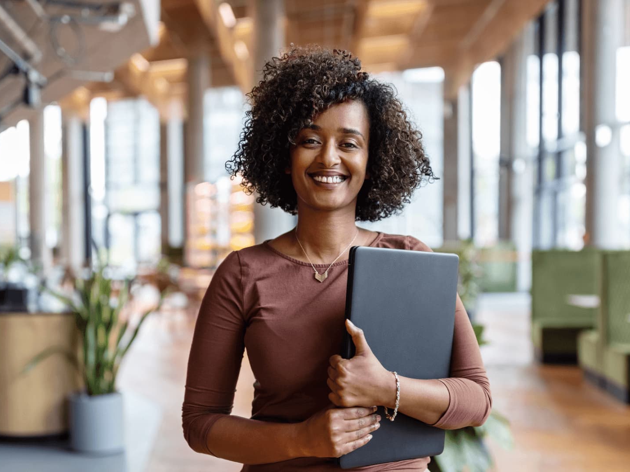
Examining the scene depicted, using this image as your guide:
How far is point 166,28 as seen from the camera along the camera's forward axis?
1381 cm

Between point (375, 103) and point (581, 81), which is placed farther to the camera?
point (581, 81)

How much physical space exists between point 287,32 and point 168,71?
5485 mm

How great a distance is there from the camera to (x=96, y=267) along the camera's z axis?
12.2 ft

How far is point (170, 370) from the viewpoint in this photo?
236 inches

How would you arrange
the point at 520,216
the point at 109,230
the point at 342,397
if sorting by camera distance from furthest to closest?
the point at 109,230, the point at 520,216, the point at 342,397

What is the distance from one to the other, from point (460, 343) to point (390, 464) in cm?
22

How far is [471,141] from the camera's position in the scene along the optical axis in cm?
1631

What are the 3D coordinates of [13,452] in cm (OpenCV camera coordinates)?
(-163, 118, 370)

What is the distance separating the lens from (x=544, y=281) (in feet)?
21.4

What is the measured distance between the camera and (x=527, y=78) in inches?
540

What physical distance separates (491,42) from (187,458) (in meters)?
12.5

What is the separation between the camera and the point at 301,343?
1.02 meters

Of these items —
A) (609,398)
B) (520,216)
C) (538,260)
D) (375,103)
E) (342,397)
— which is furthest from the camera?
(520,216)

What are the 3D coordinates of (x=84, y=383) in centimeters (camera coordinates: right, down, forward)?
(-130, 83, 382)

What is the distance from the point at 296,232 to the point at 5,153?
53.3 ft

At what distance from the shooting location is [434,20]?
45.4 feet

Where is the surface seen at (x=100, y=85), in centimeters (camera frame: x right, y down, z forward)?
(-541, -383, 1715)

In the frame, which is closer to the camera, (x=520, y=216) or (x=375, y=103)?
(x=375, y=103)

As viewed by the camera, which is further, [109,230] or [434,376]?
[109,230]

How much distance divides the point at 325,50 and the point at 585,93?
28.6ft

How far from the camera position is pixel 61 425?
3.77 m

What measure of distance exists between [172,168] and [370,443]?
59.6 feet
